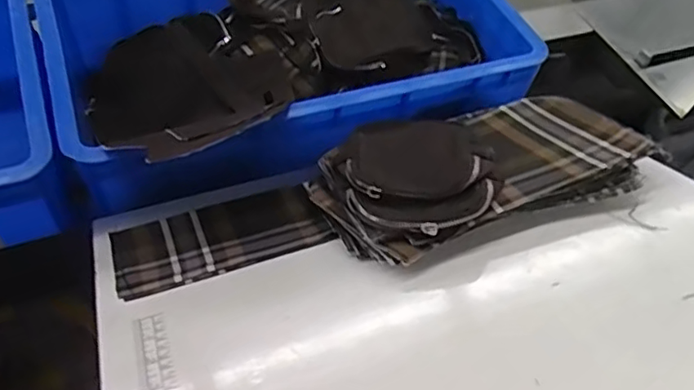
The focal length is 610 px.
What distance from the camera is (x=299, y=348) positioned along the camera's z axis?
0.468 meters

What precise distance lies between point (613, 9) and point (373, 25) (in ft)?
1.919

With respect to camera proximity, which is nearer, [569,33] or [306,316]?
[306,316]

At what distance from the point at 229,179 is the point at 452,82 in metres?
0.259

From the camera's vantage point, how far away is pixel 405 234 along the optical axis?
0.488 m

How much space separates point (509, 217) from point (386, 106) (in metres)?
0.195

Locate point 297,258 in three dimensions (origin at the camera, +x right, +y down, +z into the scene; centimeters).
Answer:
(-4.2, 5.4, 51.6)

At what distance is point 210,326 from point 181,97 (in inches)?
12.13

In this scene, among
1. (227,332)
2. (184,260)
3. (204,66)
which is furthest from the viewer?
(204,66)

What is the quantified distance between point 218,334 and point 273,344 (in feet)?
0.140

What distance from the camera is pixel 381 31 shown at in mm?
727

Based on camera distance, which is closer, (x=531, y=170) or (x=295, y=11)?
(x=531, y=170)

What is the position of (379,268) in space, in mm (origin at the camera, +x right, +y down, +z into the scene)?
(26, 59, 488)

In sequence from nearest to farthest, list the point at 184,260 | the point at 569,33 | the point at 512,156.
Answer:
the point at 184,260 → the point at 512,156 → the point at 569,33

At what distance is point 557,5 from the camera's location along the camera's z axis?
3.505 feet

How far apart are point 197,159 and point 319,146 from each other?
0.131 m

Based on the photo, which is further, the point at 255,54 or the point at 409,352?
the point at 255,54

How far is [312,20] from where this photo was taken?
735 millimetres

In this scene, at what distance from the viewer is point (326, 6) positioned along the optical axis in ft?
2.500

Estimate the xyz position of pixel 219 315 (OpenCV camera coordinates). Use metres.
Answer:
(-0.098, 0.092, 0.466)

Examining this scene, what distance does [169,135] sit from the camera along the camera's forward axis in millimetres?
549

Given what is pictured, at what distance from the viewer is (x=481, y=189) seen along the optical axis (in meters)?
0.512

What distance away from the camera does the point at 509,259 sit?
49.4cm
